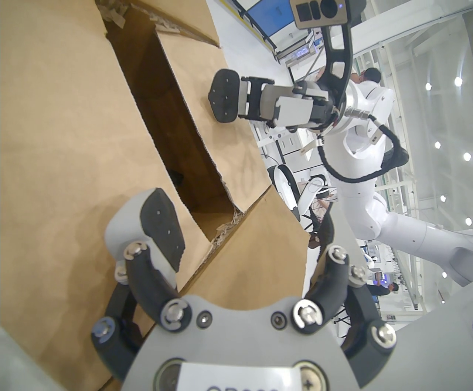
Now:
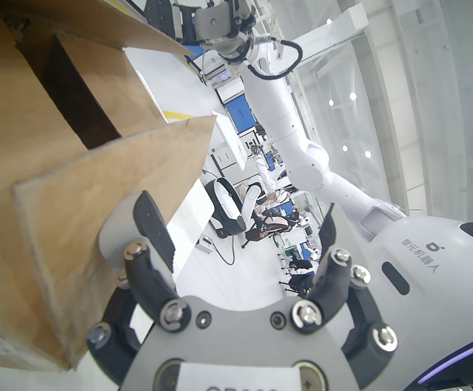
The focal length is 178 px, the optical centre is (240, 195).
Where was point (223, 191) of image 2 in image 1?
[282, 179]
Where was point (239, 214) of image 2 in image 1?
[295, 205]
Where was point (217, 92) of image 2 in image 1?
[291, 70]
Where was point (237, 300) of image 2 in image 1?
hidden
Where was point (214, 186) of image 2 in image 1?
[274, 172]
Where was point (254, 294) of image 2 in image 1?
hidden
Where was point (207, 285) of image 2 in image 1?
hidden
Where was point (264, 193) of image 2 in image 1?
[326, 187]
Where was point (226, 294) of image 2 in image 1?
hidden
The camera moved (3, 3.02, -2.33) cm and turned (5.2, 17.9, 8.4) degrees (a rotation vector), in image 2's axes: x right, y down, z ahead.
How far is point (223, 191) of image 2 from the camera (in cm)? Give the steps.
In image 1: (282, 179)
Lens distortion: small
Without the rotation = (282, 179) rotated by (-5.2, -17.9, -8.4) degrees = (224, 194)
Disparity in y = 194 - 191 = 3 px, too small to triangulate
Estimated depth ≈ 208.9 cm
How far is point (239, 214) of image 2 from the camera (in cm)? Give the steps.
In image 1: (295, 205)
Lens distortion: small
Without the rotation = (295, 205) rotated by (-5.2, -17.9, -8.4) degrees = (240, 217)
Disparity in y = 217 - 214 = 3 px, too small to triangulate
Estimated depth ≈ 216.0 cm
